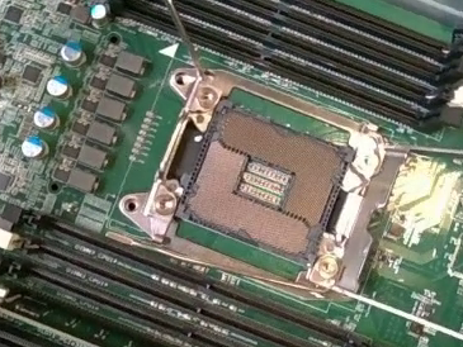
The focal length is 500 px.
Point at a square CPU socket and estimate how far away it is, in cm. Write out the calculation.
Pixel: (263, 188)
Edge pixels: (198, 158), (333, 208)
Size in the image = sqrt((333 - 198)**2 + (208 - 158)**2) = 144 px
Physical size ~ 5.9 cm
Depth = focal length * physical size / size in the image = 500 * 5.9 / 144 = 20.5 cm
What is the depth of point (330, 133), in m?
0.21
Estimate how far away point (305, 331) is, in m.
0.20
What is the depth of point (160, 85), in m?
0.21
